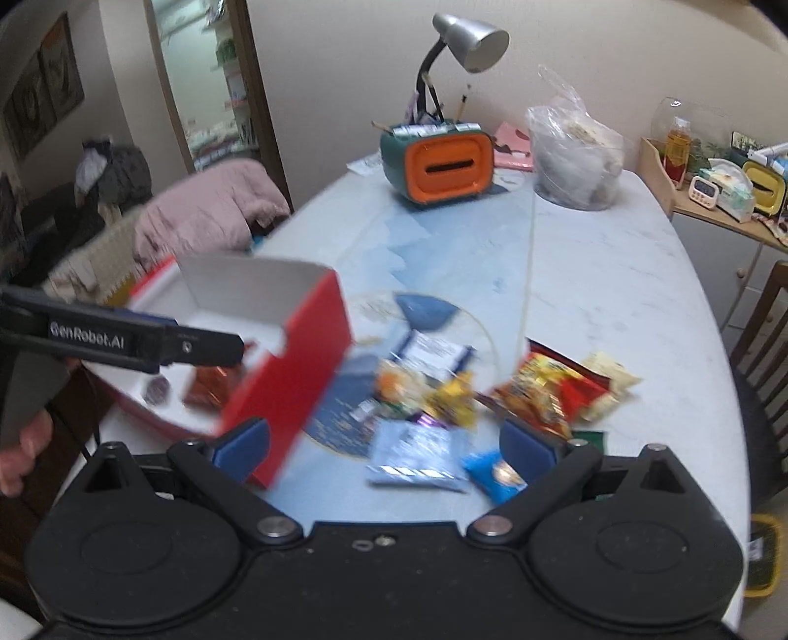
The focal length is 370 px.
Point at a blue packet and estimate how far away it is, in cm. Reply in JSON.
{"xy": [411, 454], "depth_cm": 30.9}
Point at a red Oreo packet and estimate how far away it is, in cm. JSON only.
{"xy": [548, 392], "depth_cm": 29.2}
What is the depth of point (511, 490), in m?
0.258
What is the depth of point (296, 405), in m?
0.342
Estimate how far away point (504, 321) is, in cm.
43.8
